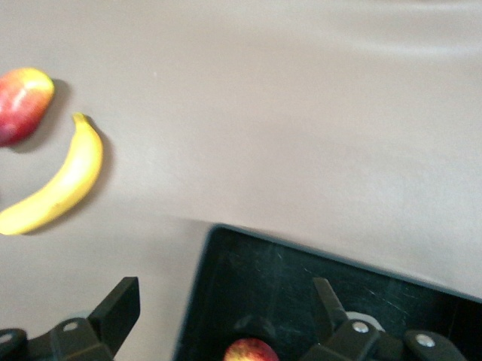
As viewed by the camera, the red fruit located at [25, 86] sits, relative to the gripper fingers, on the left.
To reach the apple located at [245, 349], the banana would have to move horizontally in the image, toward the right.
Considering only the image's vertical axis, the way the banana lies from the red fruit located at [25, 86] is down.
Sliding the apple over to the red fruit located at [25, 86] would move it in the image in this vertical direction: up.
